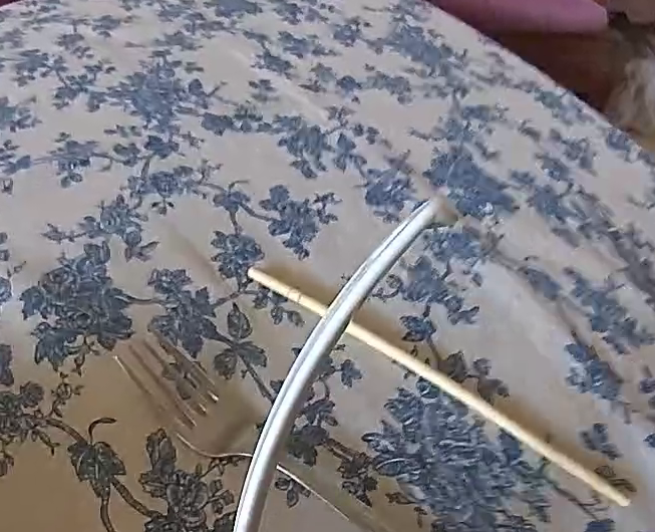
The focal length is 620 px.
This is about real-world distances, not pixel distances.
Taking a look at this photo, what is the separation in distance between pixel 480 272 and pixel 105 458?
0.655 ft

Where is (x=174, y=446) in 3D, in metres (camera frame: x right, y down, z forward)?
(-0.057, 0.066, 0.217)

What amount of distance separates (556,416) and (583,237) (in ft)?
0.45

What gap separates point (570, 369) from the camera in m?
0.27

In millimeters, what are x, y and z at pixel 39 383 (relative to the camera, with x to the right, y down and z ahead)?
(-117, 45, 229)

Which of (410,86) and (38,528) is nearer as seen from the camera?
(38,528)

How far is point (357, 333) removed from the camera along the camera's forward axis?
265mm

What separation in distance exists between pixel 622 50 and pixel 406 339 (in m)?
1.58

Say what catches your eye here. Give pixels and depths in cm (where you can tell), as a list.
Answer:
- pale chopstick [439,380]: 25.1 cm
- white plastic spoon [300,377]

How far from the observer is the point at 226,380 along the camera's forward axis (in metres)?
0.24

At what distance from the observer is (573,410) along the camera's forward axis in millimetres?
255

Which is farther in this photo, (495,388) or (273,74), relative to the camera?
(273,74)

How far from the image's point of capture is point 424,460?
0.23m

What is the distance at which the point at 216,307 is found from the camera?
10.57 inches

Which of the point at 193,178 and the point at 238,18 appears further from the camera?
the point at 238,18

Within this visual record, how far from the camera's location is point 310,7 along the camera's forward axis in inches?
21.73

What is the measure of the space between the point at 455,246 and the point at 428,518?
15.2cm

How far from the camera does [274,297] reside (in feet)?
0.91
